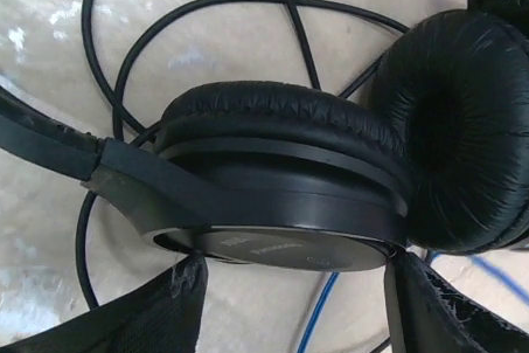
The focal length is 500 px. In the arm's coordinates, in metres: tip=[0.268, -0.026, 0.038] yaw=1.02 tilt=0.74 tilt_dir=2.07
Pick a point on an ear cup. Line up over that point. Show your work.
Ear cup: pixel (464, 94)
Spot straight below the gripper: (305, 262)
Offset right in the picture ≈ 0.038 m
Offset up in the picture ≈ 0.049 m
Picture right, in the arm's axes = (cos(yaw), sin(yaw)) = (cos(1.02), sin(1.02)) = (0.523, 0.852)
Picture up, in the arm's axes = (-sin(yaw), cos(yaw)) = (-0.852, 0.523)
Move = offset right · picture right + offset up · picture up = 0.038 · (0.523, 0.852) + 0.049 · (-0.852, 0.523) = (-0.022, 0.058) m
New position = tip + move = (0.268, -0.026) + (-0.022, 0.058) = (0.246, 0.032) m
Distance to move = √((-0.022)² + 0.058²) = 0.062 m
Lined up before moving (within 0.02 m)? 0.062 ≥ 0.02, so no
